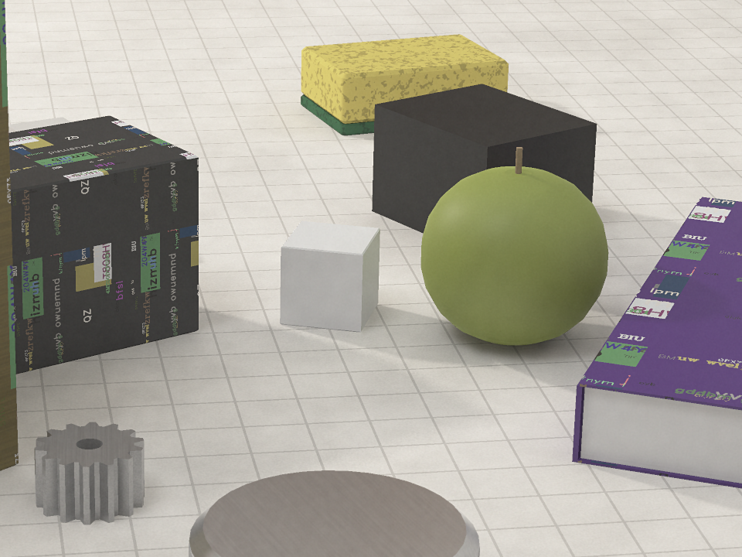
### Can you tell if the gear at pixel (90,473) is closer to the camera than the sponge at pixel (390,75)? (Y/N)
Y

### Quick check: how far is the sponge at pixel (390,75) from the gear at pixel (90,473)?
18.2 inches

### Is distance camera to the cube at pixel (329,276) smaller than 62 inches? (Y/N)
Y

### In the actual world, the cube at pixel (329,276) is how far from point (378,153)?
5.8 inches

### camera to point (57,153) distance pls
35.3 inches

